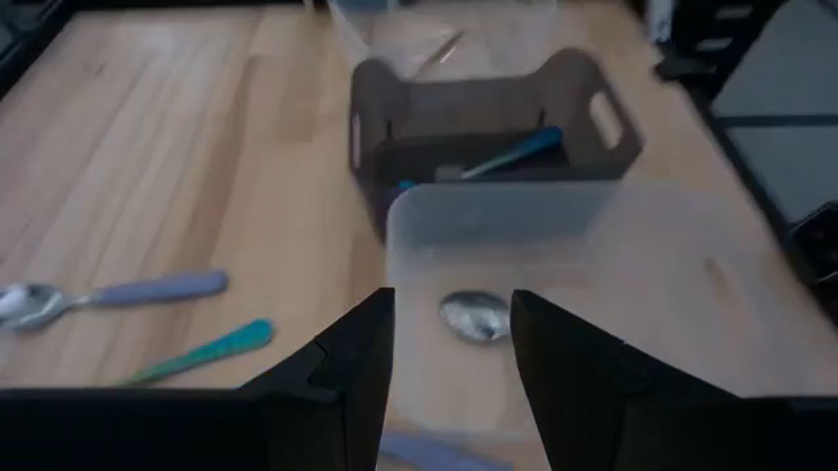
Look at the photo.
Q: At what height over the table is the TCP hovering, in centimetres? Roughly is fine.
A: 18cm
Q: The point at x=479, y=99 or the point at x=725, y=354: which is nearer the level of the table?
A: the point at x=725, y=354
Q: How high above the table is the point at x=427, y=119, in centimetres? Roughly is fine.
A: 2cm
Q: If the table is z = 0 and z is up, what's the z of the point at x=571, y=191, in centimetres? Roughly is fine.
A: 6cm
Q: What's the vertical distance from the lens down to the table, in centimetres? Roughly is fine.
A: 28cm
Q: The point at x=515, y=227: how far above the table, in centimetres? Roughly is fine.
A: 2cm
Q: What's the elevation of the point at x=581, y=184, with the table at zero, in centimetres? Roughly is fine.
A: 7cm
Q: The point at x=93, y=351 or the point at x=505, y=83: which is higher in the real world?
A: the point at x=505, y=83
